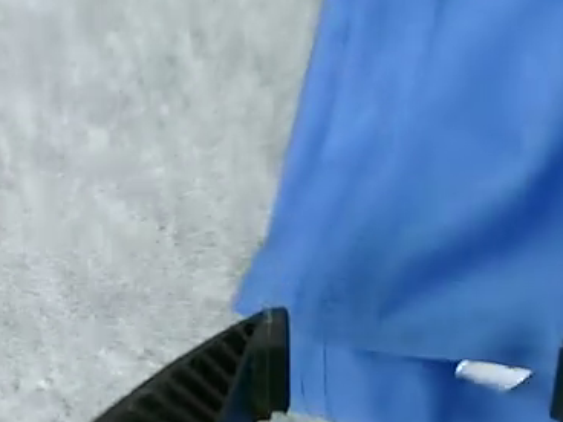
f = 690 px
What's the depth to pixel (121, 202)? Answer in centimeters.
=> approx. 17.1 centimetres
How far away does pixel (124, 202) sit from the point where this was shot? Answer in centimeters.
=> approx. 17.1 centimetres
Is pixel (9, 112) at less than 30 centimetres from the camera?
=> yes
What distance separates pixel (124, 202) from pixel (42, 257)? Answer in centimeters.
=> approx. 2.7 centimetres
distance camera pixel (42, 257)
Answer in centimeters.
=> approx. 17.8 centimetres
